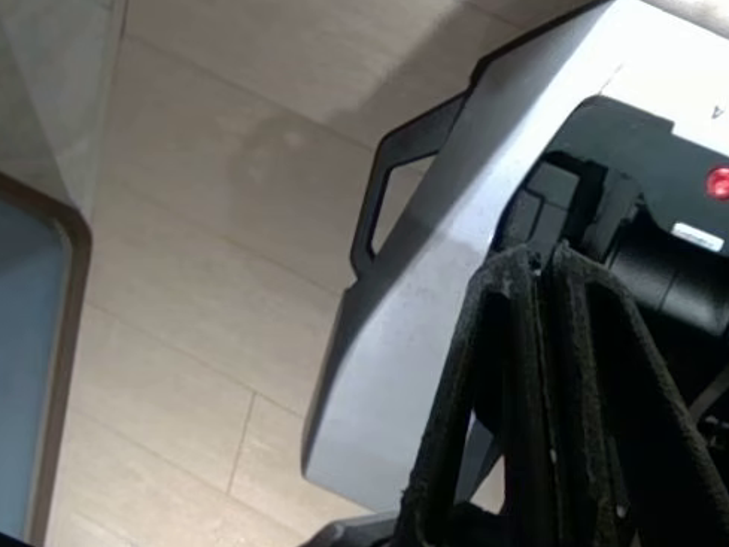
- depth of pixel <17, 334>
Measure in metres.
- 1.24 metres.
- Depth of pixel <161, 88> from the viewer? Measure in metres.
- 1.31 metres.
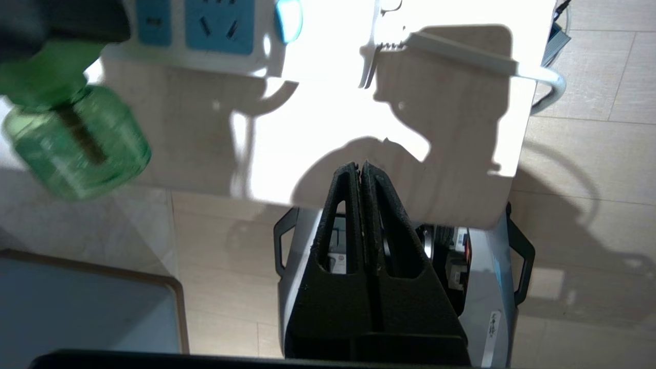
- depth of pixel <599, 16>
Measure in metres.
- 0.77 metres.
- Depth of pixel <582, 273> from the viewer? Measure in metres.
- 1.00 metres.
